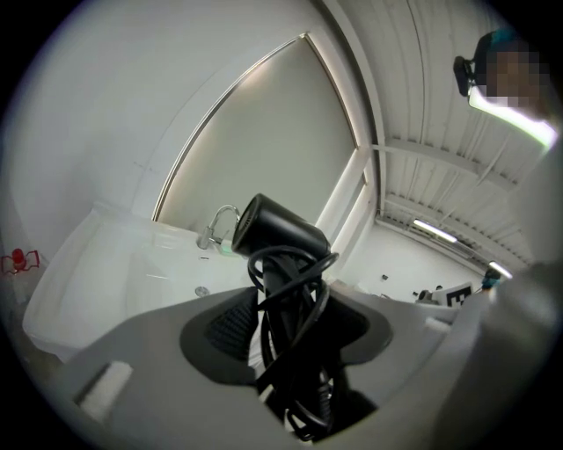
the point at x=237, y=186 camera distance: 0.8 m
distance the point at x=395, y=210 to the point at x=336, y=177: 2.7 m
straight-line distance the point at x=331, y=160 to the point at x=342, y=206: 0.6 m
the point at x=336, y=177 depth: 1.6 m
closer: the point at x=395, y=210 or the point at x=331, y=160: the point at x=331, y=160
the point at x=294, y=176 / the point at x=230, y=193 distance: 0.6 m
